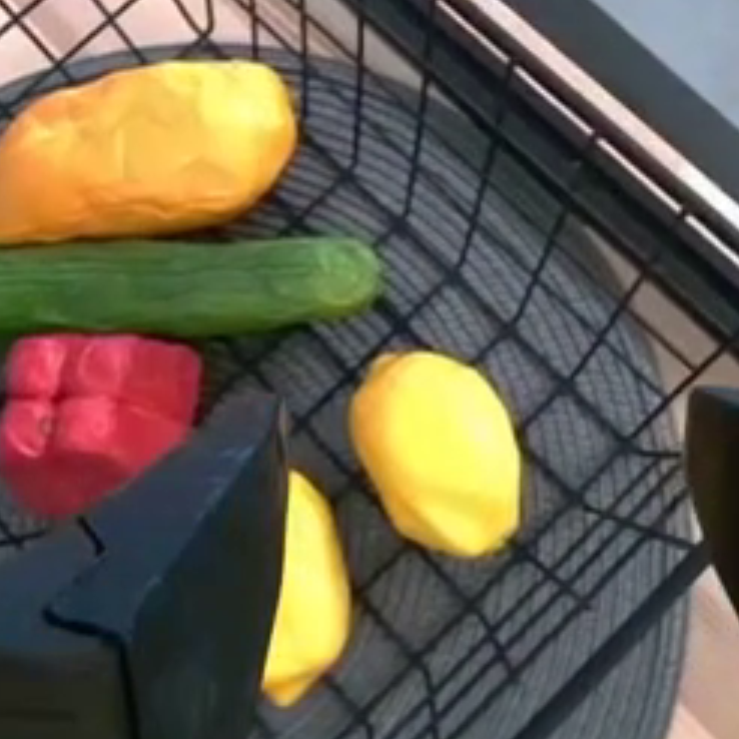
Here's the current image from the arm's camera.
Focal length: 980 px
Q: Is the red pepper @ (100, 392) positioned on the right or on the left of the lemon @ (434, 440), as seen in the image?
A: Left.
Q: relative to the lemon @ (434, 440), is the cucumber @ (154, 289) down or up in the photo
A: Up.
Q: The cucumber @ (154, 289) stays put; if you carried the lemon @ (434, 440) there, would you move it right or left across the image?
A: Left.
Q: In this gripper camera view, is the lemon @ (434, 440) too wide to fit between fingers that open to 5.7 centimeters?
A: No.
